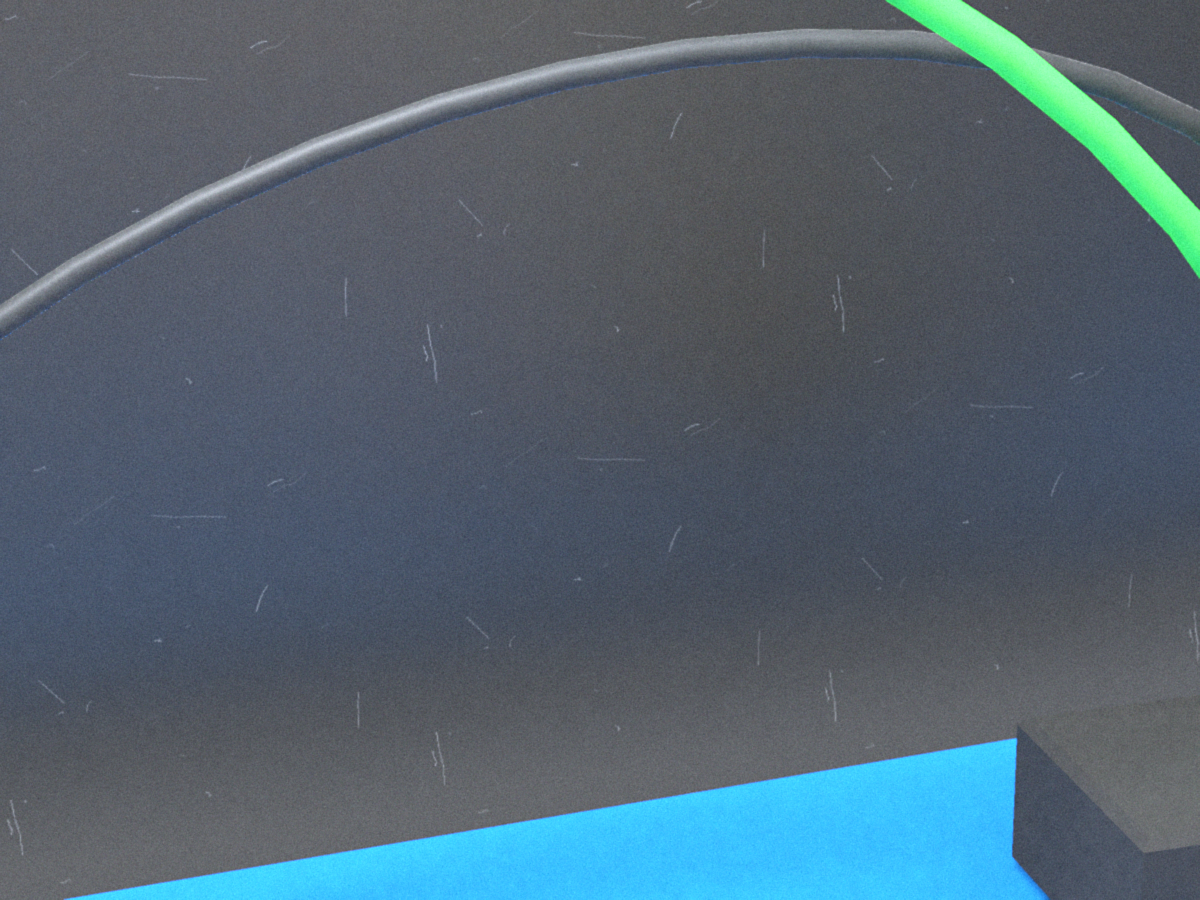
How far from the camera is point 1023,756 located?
697 millimetres

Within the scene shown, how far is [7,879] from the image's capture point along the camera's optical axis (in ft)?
2.47

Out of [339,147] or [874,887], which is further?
[874,887]

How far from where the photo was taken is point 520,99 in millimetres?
600

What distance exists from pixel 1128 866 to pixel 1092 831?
0.02 m

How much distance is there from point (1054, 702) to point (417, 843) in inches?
7.25

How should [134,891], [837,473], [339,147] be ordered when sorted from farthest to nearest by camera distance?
[837,473]
[134,891]
[339,147]

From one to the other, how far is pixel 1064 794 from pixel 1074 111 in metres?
0.15

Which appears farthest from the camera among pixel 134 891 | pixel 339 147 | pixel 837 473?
pixel 837 473

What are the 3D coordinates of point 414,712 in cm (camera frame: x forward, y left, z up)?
(77.4, 4.0, -5.7)

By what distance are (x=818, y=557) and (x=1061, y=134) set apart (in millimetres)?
108

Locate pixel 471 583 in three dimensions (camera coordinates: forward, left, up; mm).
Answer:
(769, 28, -29)

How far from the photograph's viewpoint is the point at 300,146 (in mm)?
596

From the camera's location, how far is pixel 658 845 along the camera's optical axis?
0.72m

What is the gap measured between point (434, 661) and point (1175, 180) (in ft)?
0.65

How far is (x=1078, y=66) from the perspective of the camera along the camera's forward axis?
24.27 inches

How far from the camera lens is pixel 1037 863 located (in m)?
0.70

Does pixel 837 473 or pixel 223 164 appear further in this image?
pixel 837 473

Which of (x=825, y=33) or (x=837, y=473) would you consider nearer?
(x=825, y=33)

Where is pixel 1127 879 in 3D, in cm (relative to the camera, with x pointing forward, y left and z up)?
(65.4, -9.7, -7.9)

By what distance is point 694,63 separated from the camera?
0.60 meters

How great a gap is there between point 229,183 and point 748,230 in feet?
0.64

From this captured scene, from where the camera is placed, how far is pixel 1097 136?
59.9 centimetres
